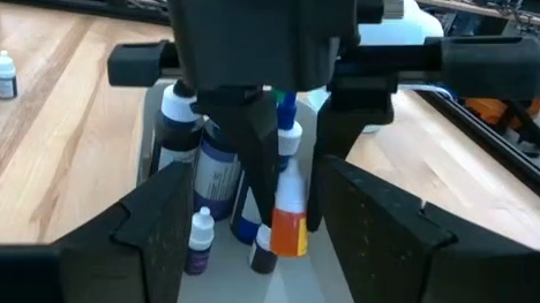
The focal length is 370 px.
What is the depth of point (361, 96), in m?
0.154
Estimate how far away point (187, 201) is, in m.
0.091
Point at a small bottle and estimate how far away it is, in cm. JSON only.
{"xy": [202, 220], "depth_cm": 22.4}
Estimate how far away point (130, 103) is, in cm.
41.9
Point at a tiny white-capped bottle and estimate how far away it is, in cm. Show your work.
Position in the image: (7, 92)
Edge pixels: (3, 51), (7, 98)
Apparent span = sqrt((7 - 3)^2 + (98 - 51)^2) = 47 px
Real span ≈ 4.7 cm
Depth = focal length * real span / apparent span = 370 * 4.7 / 47 = 37.0 cm
